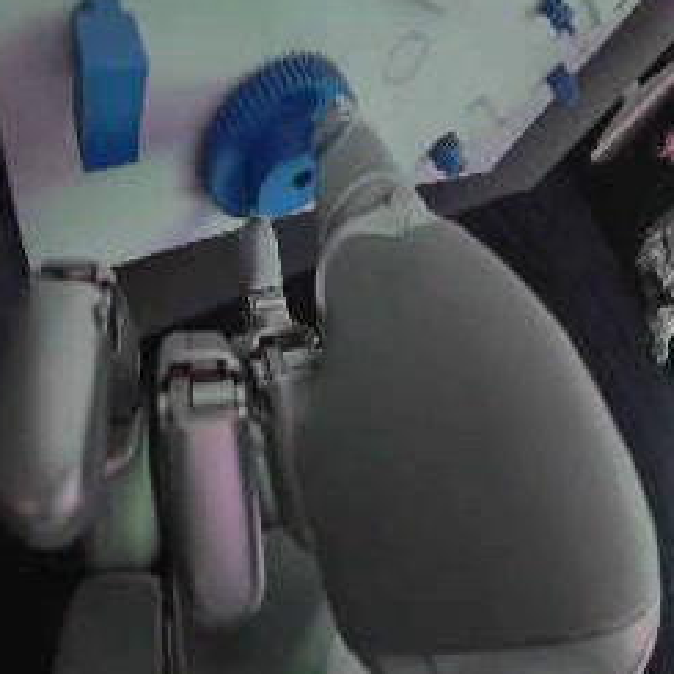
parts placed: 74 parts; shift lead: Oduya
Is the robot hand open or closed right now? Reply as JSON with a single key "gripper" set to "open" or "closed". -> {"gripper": "closed"}
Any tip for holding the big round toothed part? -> Pinch it firmly, avoid snagging the teeth.
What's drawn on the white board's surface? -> It has faint outlines of shapes marked on it.
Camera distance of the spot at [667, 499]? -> 116.0 cm
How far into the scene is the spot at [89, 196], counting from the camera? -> 9.9 cm
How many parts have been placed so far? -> 74 parts have been placed so far.
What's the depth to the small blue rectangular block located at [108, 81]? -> 5.2 cm
